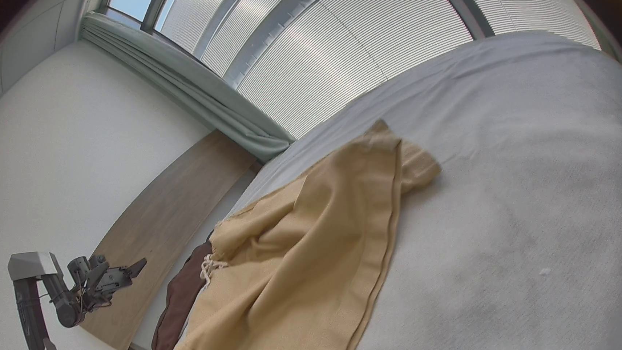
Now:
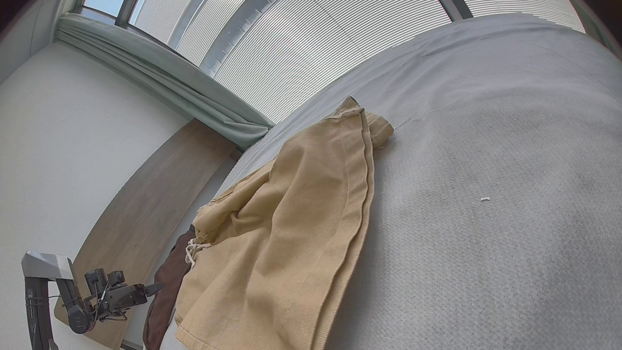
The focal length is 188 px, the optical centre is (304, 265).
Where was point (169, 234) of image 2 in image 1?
[184, 242]
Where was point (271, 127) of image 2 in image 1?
[292, 141]
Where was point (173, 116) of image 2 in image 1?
[195, 125]
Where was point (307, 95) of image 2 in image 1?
[329, 111]
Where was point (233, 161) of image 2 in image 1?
[253, 174]
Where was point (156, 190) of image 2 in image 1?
[175, 198]
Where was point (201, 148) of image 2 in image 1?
[222, 159]
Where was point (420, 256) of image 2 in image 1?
[476, 334]
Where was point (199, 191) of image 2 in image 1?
[218, 202]
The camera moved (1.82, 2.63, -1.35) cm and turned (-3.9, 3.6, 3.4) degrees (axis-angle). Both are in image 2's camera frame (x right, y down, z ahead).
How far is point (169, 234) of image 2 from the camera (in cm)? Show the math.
In image 1: (184, 242)
Lens distortion: too large to triangulate
Depth by eye ≈ 88.4 cm
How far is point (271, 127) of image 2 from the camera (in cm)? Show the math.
In image 1: (292, 141)
Lens distortion: too large to triangulate
Depth by eye ≈ 108.5 cm
